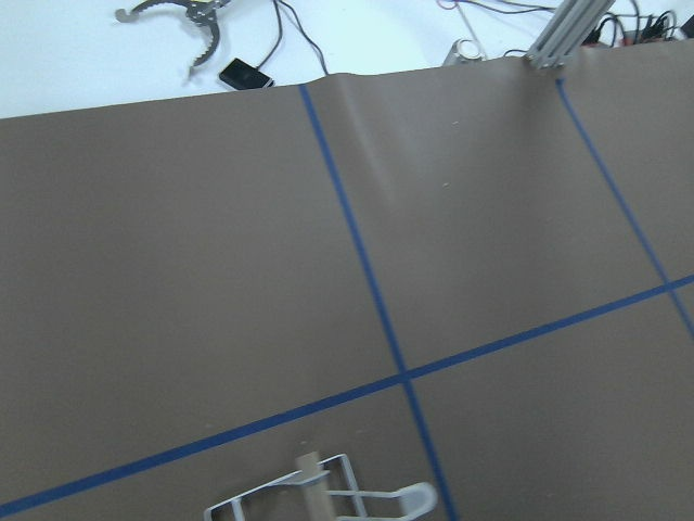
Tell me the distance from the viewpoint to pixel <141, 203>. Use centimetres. 54.0
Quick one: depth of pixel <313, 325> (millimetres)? 570
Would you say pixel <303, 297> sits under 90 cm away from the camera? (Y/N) Y
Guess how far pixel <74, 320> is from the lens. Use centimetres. 47.2
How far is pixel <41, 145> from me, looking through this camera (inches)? 20.5
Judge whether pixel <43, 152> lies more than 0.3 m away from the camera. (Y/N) Y
